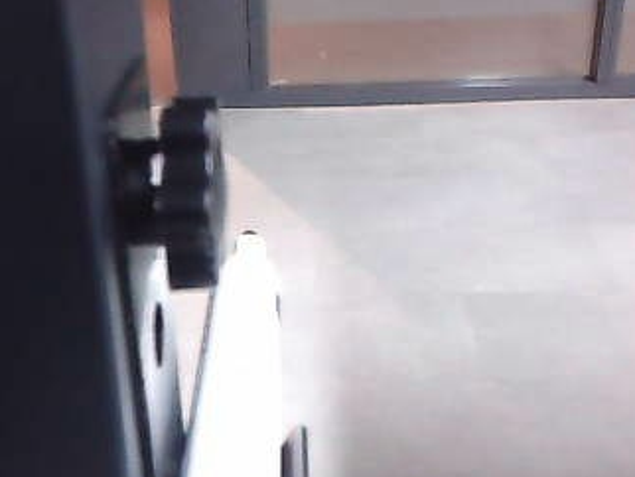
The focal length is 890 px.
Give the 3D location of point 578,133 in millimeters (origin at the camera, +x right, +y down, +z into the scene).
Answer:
(693, -281, 2485)

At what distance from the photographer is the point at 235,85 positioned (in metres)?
2.528

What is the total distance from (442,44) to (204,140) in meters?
2.516

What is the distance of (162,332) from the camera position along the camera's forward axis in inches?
4.83

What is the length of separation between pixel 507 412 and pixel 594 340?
276mm

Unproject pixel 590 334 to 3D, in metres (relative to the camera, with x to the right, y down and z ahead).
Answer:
(0.477, 0.169, 1.637)

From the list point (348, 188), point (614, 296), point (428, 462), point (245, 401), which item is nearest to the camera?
point (245, 401)

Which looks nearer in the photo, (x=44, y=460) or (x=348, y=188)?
(x=44, y=460)

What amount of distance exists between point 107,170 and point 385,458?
1.290 meters

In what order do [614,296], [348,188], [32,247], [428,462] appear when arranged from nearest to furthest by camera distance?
[32,247], [428,462], [614,296], [348,188]

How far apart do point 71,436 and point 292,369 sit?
143.1cm

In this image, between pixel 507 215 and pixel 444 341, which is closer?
pixel 444 341

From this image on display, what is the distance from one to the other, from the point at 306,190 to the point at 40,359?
2066 mm

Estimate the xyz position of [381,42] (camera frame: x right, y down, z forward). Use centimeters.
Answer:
(17.5, -54.4, 252.1)

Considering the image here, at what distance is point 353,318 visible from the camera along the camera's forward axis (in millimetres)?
1666

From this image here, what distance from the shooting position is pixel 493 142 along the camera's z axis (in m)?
2.412

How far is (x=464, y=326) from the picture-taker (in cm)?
164.8

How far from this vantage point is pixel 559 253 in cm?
189.4

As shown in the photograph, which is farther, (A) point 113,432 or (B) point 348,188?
(B) point 348,188

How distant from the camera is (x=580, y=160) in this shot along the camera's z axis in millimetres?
2322

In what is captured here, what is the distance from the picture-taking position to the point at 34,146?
8.7 centimetres

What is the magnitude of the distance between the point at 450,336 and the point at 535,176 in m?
0.752

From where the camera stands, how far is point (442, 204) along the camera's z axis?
6.876 feet
